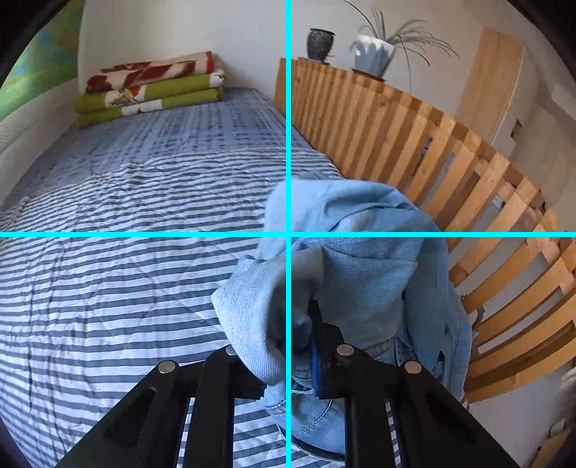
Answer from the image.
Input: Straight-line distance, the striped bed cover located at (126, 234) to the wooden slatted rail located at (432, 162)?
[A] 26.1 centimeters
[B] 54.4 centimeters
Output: [B] 54.4 centimeters
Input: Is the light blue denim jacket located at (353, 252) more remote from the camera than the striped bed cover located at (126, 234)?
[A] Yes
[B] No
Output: [B] No
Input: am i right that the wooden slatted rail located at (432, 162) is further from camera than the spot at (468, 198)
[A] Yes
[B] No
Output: [A] Yes
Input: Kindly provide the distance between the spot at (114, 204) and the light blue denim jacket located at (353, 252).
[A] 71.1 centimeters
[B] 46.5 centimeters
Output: [B] 46.5 centimeters
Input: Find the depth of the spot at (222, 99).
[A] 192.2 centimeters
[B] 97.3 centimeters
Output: [B] 97.3 centimeters
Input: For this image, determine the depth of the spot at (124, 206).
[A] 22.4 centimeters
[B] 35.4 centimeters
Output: [B] 35.4 centimeters
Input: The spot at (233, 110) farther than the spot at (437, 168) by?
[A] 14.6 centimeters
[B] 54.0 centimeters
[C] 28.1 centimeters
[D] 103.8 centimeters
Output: [B] 54.0 centimeters
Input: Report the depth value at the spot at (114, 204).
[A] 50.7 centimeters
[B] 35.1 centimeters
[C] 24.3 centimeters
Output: [B] 35.1 centimeters
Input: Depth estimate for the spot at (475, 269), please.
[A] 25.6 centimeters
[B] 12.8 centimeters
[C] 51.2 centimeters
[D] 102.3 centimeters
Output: [A] 25.6 centimeters
